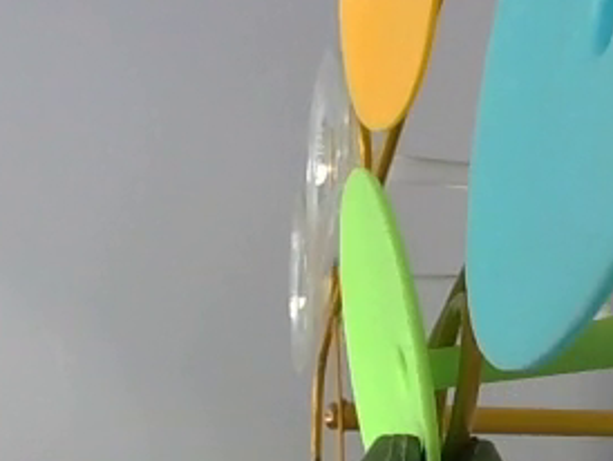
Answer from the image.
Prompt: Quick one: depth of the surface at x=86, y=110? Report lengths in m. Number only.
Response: 0.777

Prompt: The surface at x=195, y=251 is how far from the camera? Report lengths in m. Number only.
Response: 0.786

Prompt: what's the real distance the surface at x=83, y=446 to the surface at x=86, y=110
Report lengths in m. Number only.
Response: 0.282

